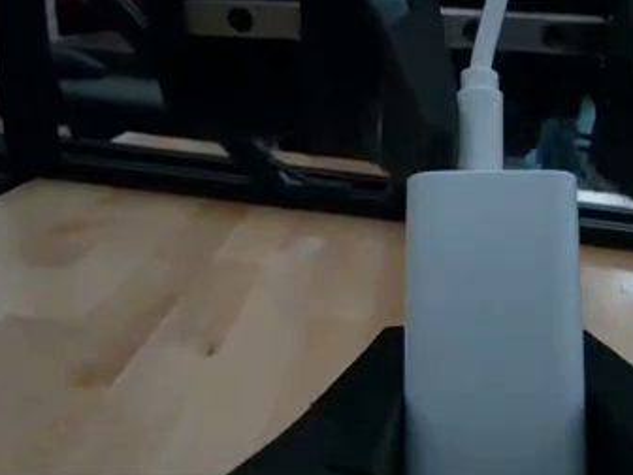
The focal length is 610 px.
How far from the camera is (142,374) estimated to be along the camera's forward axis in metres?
0.34

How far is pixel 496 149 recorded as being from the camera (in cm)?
9.7

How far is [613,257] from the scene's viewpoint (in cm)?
51.2

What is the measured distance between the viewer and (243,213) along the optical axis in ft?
1.81

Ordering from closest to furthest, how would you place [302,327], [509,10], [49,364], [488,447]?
[488,447] → [509,10] → [49,364] → [302,327]

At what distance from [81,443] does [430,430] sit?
250mm

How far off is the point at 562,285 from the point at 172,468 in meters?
0.24

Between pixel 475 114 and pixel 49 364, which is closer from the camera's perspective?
pixel 475 114

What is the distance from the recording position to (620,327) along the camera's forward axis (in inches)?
15.84

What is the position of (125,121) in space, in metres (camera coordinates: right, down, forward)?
(-0.246, -0.152, 0.867)

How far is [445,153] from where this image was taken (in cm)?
9.9

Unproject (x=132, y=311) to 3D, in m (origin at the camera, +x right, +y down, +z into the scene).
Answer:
(-0.109, 0.045, 0.395)

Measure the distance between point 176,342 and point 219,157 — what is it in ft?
0.94

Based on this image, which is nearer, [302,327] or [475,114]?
[475,114]

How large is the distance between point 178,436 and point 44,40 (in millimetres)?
408

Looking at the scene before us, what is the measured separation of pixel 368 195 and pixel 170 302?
219 millimetres

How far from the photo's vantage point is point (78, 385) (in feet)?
1.07

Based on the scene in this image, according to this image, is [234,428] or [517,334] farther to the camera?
[234,428]

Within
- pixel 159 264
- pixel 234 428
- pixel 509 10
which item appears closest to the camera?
pixel 509 10

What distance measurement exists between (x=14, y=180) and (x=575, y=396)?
591 mm

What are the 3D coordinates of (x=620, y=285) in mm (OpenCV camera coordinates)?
(244, 39, 462)

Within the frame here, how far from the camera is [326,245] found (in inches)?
19.63

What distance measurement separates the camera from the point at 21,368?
0.34m
